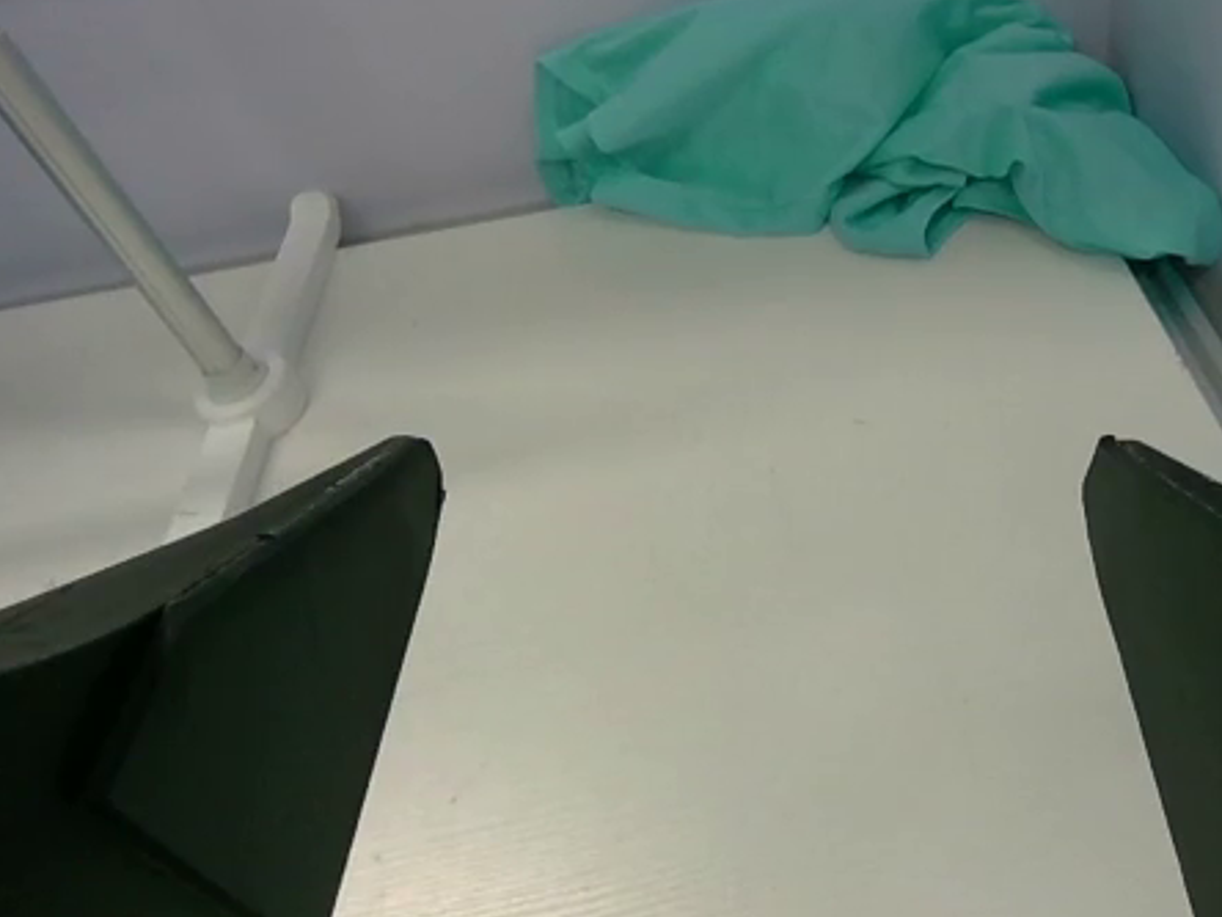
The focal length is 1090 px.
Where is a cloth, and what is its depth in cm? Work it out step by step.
Position in the image: (871, 108)
Opposite edges: (536, 109), (1144, 126)
Span in the image = √((1144 − 536)² + (126 − 109)²) = 608 px
Actual span ≈ 39.3 cm
Depth = focal length × actual span ÷ span in the image = 1090 × 39.3 ÷ 608 = 70.5 cm
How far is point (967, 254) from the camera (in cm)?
67.6
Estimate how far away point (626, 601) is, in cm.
52.3
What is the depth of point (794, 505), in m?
0.55
